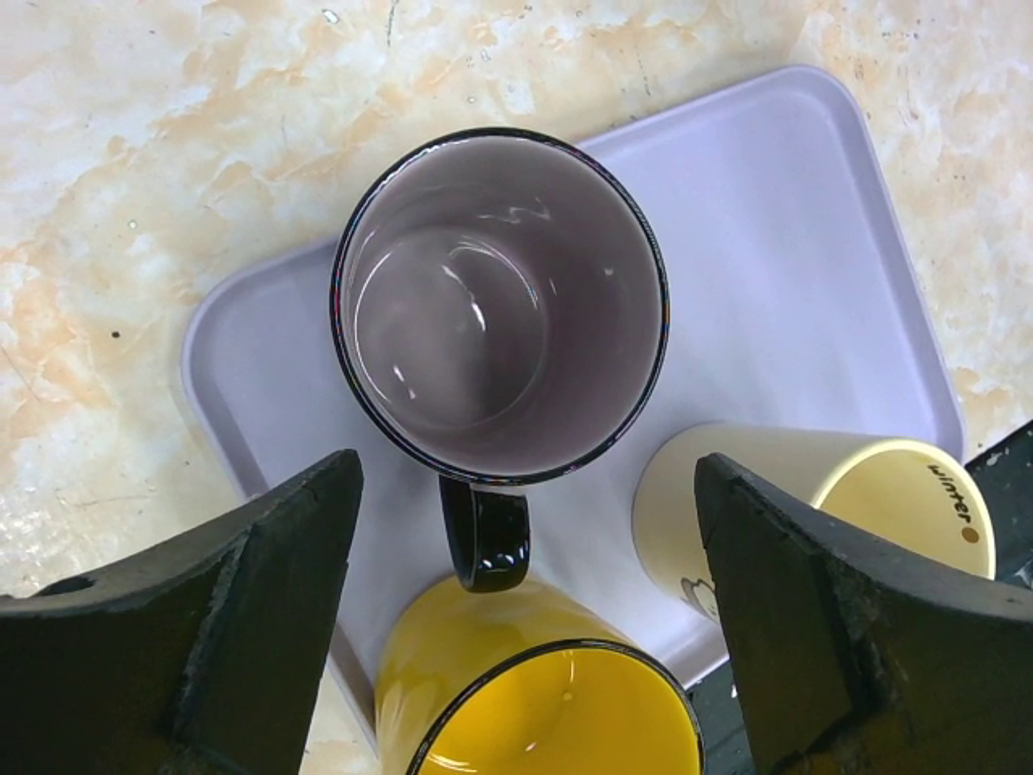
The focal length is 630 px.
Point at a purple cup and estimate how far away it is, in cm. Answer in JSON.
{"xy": [502, 309], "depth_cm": 23.7}
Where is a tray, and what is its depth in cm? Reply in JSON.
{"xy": [791, 242], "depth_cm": 28.9}
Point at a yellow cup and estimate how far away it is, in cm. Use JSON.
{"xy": [533, 696], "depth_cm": 23.9}
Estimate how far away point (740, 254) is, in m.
0.280
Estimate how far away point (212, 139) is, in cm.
21.4
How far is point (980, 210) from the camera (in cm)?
33.1
